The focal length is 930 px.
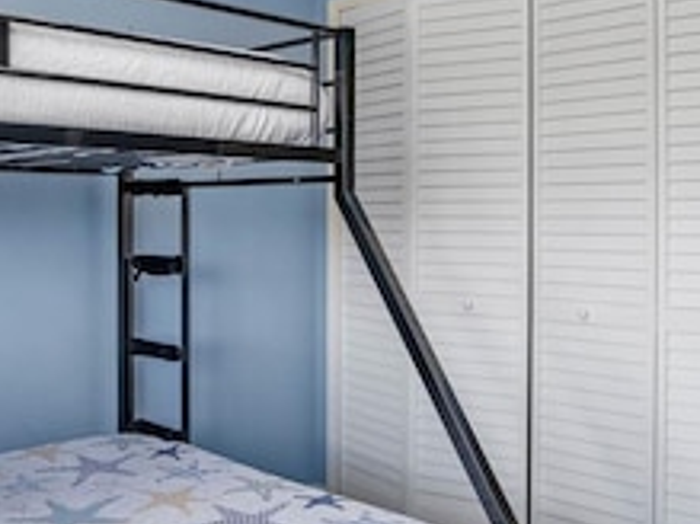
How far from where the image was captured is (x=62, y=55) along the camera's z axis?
1.69 meters

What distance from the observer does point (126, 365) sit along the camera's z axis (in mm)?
2962

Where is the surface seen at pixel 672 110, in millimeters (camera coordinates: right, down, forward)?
(968, -459, 2761)

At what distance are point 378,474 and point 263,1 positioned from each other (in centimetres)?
185

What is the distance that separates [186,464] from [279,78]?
1.03 meters

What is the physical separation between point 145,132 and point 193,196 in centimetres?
148

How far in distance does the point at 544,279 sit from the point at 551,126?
0.51m

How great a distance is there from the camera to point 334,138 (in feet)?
7.43

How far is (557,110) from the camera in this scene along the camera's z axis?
3.03 meters

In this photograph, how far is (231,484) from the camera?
2.25 m

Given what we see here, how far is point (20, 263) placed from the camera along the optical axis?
2.78 m

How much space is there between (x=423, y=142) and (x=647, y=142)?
0.86m

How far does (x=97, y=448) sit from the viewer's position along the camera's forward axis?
2.60 metres

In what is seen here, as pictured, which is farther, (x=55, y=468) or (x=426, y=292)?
(x=426, y=292)

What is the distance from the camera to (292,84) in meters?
2.14

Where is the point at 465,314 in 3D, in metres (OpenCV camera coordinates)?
(0.41, 0.18, 3.32)

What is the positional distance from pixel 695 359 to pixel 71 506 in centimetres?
179

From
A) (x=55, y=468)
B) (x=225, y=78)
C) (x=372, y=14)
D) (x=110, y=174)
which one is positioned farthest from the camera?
(x=372, y=14)

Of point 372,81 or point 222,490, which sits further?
point 372,81

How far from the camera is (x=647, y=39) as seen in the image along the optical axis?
2803 mm

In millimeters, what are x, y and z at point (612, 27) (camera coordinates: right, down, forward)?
(825, -743, 2882)

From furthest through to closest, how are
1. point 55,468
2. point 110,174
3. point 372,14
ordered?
point 372,14, point 110,174, point 55,468

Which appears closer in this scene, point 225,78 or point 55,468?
point 225,78
